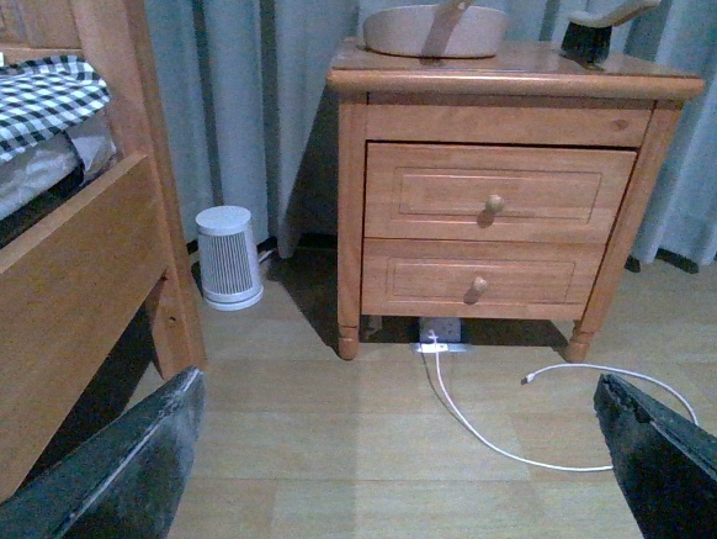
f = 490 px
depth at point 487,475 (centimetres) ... 68.5
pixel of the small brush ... 603,26
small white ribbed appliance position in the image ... 228,255
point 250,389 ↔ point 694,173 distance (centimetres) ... 106.0
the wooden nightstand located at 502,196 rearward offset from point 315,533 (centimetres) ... 11.6
